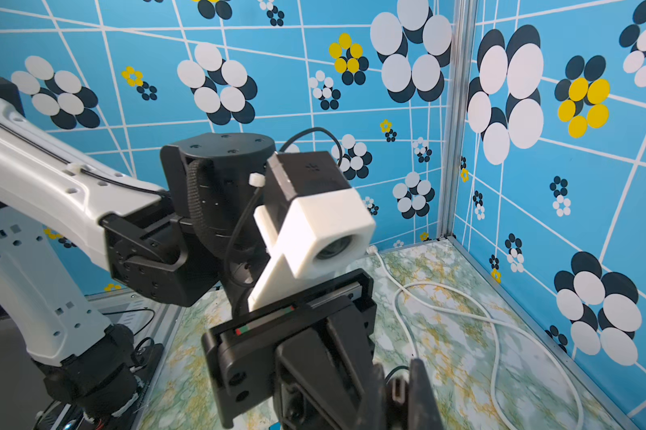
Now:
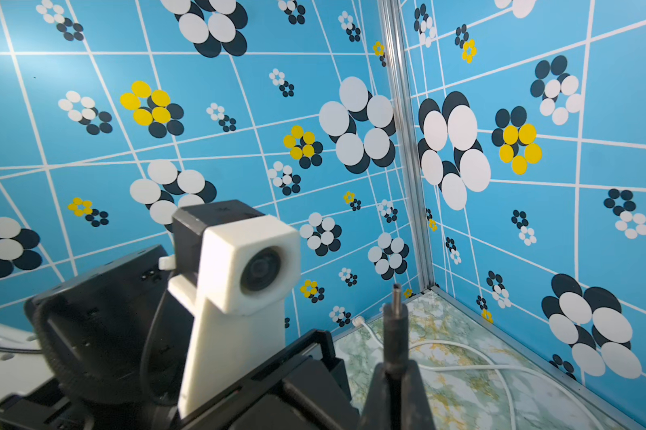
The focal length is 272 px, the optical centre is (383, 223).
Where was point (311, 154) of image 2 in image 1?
[356, 70]
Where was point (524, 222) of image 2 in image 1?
[563, 191]
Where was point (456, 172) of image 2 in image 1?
[504, 122]
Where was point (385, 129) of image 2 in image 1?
[438, 57]
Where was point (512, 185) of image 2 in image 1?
[562, 149]
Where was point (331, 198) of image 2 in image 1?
[367, 123]
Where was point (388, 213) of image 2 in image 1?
[422, 153]
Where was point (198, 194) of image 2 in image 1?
[239, 88]
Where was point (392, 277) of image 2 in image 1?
[412, 217]
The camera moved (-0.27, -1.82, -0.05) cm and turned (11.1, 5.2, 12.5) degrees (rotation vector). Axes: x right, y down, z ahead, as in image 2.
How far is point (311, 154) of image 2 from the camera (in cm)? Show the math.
Same point in image 1: (356, 70)
Lens distortion: small, but non-square pixels can throw off triangulation
Estimated depth ≈ 67.7 cm
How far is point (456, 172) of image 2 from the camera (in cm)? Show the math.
Same point in image 1: (504, 122)
Lens distortion: small, but non-square pixels can throw off triangulation
Estimated depth ≈ 65.9 cm
